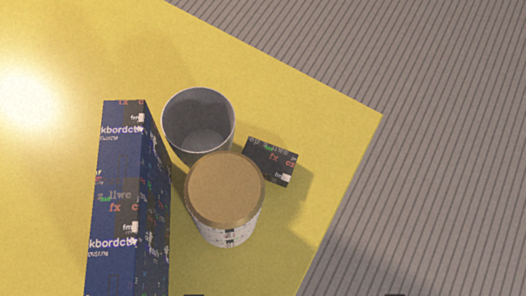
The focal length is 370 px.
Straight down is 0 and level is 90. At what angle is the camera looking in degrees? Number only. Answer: 23
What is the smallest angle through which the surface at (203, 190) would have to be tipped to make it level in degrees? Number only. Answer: 0
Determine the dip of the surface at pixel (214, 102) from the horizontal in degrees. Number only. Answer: 87
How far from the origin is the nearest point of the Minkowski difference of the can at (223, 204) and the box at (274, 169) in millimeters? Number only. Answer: 23
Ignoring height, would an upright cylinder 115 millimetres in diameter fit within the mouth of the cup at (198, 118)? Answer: No
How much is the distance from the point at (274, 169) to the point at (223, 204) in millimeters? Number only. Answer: 127
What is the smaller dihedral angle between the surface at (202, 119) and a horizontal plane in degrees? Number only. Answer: 81
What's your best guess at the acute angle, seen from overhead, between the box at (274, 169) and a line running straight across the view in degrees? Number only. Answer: 20
